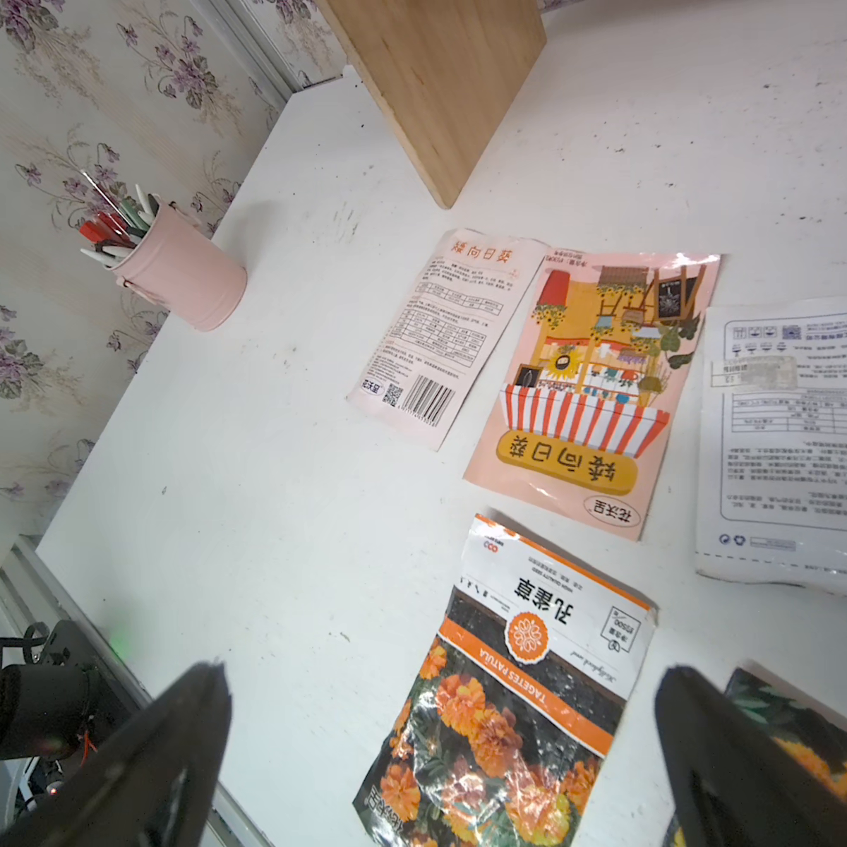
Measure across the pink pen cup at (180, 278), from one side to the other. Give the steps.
True size ≈ 8.6 cm
Edges: (159, 304), (210, 242)
Size in the image = √((210 − 159)² + (304 − 242)²) = 80 px
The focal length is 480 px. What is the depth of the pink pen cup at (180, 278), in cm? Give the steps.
Depth = focal length × true size ÷ size in the image = 480 × 8.6 ÷ 80 = 51.6 cm
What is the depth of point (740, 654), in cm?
21.6
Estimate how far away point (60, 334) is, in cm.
61.4
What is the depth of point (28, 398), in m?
0.601
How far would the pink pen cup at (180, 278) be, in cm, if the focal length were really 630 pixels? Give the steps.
Depth = focal length × true size ÷ size in the image = 630 × 8.6 ÷ 80 = 67.7 cm
